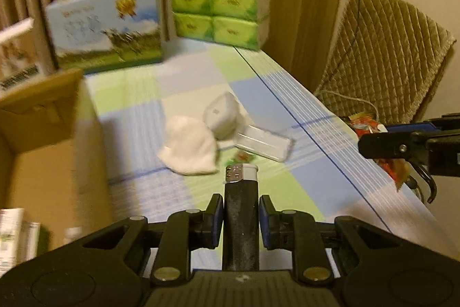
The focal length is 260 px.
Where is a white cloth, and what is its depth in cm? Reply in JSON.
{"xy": [189, 151], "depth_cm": 36.5}
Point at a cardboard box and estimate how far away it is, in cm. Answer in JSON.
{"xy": [38, 137], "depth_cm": 35.7}
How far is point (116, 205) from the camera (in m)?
0.318
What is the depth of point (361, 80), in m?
0.834
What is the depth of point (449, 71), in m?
0.580
